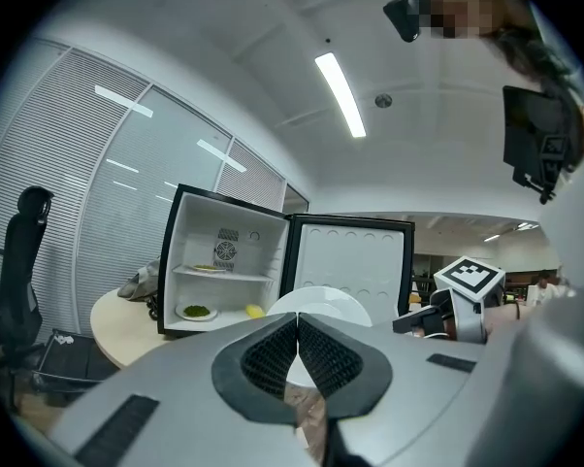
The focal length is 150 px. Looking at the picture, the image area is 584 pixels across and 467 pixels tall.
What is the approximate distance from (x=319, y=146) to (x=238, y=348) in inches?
139.03

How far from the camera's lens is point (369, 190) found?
2640mm

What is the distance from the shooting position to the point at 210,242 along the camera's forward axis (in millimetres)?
592

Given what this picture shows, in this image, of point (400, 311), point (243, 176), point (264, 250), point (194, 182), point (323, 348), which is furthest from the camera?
point (243, 176)

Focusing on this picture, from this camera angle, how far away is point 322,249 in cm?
47.9

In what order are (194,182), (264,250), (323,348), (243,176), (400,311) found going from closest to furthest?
(323,348)
(400,311)
(264,250)
(194,182)
(243,176)

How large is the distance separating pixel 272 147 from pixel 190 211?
2164 mm

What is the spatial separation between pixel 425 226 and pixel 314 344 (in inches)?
175.54

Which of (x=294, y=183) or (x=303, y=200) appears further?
(x=303, y=200)

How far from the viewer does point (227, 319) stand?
18.30 inches

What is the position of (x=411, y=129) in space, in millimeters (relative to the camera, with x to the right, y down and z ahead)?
(2112, -1876, 1850)

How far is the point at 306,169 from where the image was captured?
297.2cm

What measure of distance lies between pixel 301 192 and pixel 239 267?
248.5 cm

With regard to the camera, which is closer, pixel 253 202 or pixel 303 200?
pixel 253 202

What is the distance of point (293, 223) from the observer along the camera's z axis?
0.53 meters

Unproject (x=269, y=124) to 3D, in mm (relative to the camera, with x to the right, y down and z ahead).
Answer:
(-377, -1786, 2091)

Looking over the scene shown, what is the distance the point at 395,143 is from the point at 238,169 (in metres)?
3.03

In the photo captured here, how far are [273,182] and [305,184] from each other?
93.7 centimetres

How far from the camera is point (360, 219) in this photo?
45.0 centimetres

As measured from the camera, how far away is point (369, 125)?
2120 mm

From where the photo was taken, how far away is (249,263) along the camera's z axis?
0.67 m

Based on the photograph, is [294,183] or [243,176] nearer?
[243,176]

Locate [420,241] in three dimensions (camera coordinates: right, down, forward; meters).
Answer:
(3.271, 0.173, 3.009)
